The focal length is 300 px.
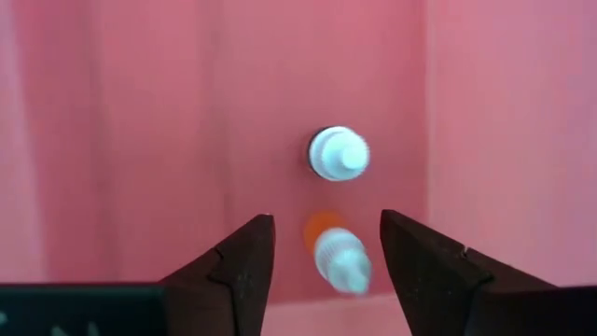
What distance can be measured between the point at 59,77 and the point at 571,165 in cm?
22.4

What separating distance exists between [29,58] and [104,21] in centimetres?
3.1

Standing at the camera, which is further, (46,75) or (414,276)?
(46,75)

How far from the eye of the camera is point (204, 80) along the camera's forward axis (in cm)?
11.9

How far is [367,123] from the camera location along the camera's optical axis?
0.420ft

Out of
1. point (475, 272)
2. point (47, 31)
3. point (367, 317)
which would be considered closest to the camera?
point (475, 272)

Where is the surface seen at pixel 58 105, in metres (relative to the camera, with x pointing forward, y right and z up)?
(0.114, -0.092, 0.025)

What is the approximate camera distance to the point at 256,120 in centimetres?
12.3

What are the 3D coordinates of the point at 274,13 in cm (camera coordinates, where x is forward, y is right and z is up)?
(11.9, -1.0, 6.2)

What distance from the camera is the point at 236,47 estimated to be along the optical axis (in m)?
0.12

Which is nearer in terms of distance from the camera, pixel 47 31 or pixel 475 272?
pixel 475 272

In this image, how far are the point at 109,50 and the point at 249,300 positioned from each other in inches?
4.22

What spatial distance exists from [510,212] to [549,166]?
0.03 m

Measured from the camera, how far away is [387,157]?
0.13 metres

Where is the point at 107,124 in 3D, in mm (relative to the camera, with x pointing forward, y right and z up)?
(117, -75, 18)

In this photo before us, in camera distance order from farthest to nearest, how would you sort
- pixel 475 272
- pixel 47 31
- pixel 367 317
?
pixel 367 317 → pixel 47 31 → pixel 475 272

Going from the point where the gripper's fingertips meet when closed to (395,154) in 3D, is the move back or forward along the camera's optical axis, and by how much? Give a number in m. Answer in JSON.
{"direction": "forward", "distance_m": 0.021}

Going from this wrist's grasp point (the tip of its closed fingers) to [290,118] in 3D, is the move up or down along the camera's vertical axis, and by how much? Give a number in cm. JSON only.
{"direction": "up", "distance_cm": 4.0}

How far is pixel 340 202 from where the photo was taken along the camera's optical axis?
0.13 m

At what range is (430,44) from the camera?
0.420ft

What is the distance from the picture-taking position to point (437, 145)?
133 millimetres

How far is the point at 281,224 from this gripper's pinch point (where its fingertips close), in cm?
2.6

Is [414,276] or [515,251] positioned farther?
[515,251]

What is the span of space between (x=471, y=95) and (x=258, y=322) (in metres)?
0.12

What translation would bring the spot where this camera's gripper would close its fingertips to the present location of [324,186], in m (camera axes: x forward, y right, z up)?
(0.019, 0.000, 0.012)

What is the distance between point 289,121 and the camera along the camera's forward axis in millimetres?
124

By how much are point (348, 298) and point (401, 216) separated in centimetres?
5.7
